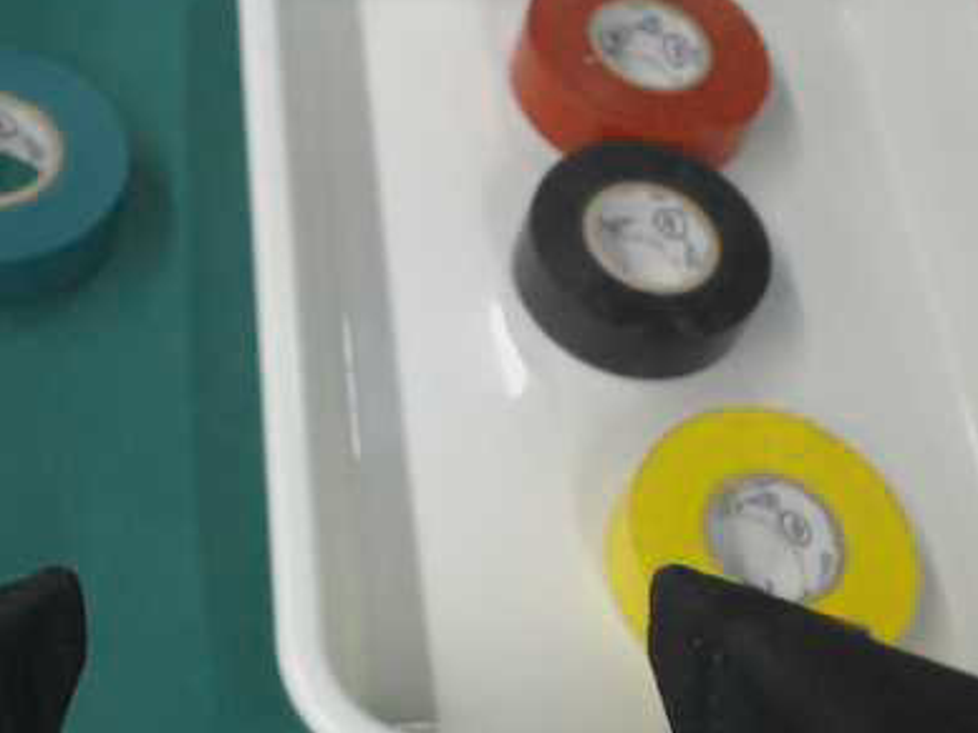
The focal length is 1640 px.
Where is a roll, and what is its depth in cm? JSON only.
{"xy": [644, 255], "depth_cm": 44.1}
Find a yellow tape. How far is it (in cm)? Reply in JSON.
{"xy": [749, 494], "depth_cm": 39.9}
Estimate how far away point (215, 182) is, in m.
0.435
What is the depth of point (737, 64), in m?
0.461
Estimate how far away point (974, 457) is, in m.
0.438
